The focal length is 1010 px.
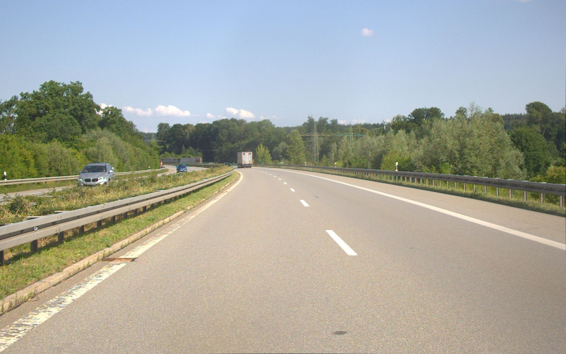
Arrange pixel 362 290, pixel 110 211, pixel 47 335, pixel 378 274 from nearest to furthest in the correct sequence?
pixel 47 335 → pixel 362 290 → pixel 378 274 → pixel 110 211

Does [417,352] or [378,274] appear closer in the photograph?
[417,352]

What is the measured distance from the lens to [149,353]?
8.18 m

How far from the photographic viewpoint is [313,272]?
1390 centimetres

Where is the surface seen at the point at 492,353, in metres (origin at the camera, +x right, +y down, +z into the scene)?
(1.70, 1.43, 8.09)

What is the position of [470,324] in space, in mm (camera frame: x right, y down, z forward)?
(1775, 1410, 9495)

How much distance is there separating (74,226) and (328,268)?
4.46 metres

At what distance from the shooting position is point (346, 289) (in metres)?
12.0

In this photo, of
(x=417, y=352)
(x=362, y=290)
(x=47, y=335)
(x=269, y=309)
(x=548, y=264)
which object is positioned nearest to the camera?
(x=417, y=352)

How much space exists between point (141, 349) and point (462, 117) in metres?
71.0

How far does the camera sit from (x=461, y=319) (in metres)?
9.89

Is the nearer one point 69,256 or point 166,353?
point 166,353

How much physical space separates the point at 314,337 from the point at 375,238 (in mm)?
10715

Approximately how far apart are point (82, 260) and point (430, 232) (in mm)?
8523

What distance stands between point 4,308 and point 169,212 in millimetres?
18482

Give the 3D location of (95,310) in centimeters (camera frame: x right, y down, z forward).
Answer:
(-192, 142, 1050)

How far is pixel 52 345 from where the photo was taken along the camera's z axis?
850cm

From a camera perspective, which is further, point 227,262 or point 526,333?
point 227,262

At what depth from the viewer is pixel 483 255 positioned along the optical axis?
52.8ft

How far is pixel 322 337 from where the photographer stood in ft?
29.0

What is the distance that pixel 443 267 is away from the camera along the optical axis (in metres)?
14.5

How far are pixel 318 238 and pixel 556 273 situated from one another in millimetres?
6771

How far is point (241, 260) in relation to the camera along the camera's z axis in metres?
15.8
